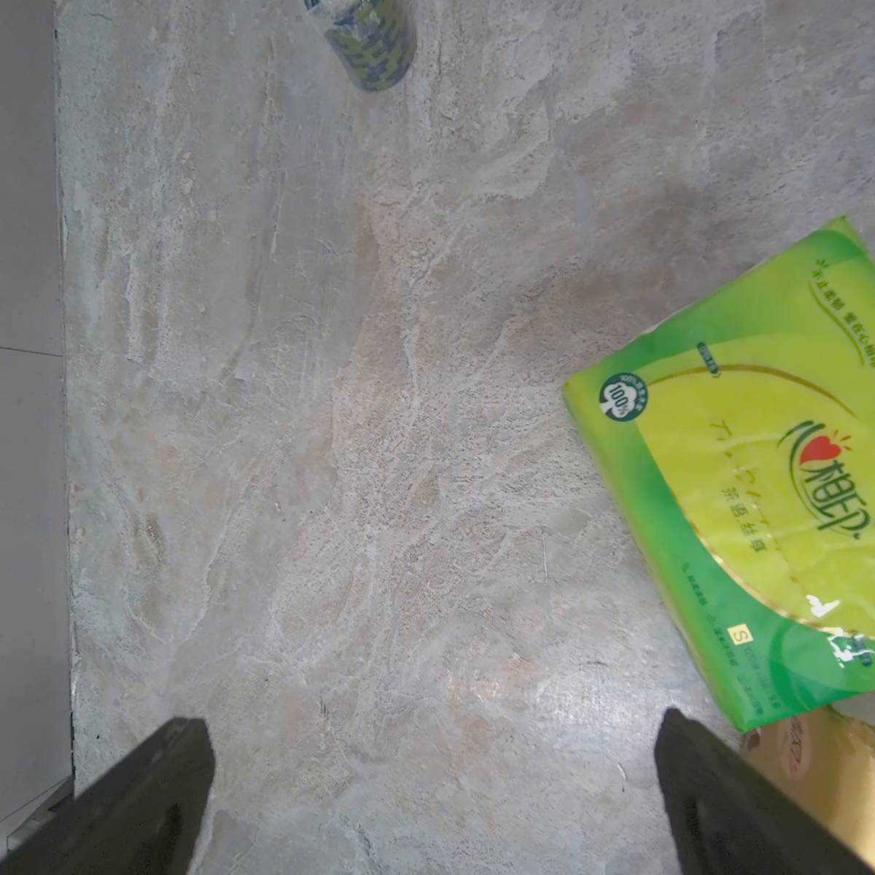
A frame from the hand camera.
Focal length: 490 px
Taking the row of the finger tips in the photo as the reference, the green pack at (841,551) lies above it.
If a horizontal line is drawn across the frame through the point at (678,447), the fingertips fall below it.
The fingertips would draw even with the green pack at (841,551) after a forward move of 58 mm.
